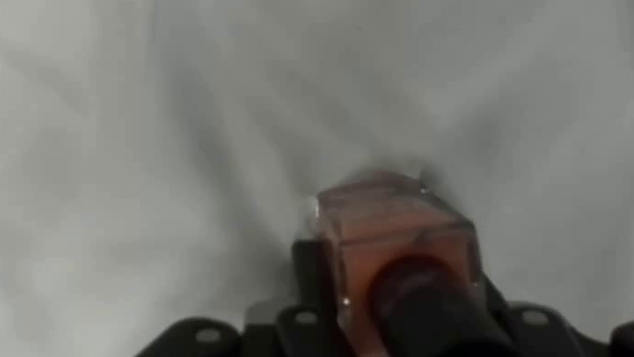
**what is the distance from camera to point (606, 317) minus the distance to point (342, 257)
Answer in inches. A rough figure will do.**
2

**Judging from the image, how far is point (443, 62) from point (606, 317), in inches? A rough figure will do.**
3

**please estimate depth for point (447, 86)
Answer in inches. A rough figure will do.**
7

**Depth to point (592, 280), please. Answer in inches. A rough figure will do.**
7

**From where this photo was taken, how far away is point (184, 118), in inches? A rough figure will do.**
6

